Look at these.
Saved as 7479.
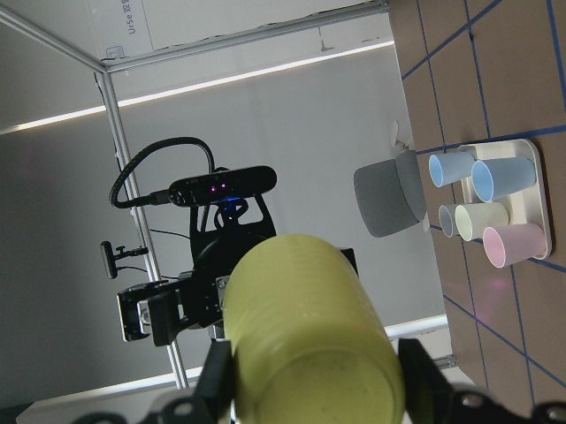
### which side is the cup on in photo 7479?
right

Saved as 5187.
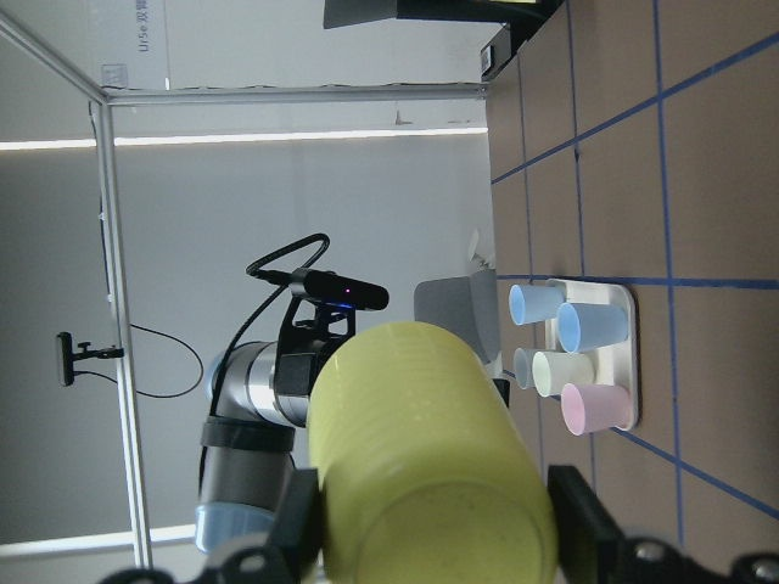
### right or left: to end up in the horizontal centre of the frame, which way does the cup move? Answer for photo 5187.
left

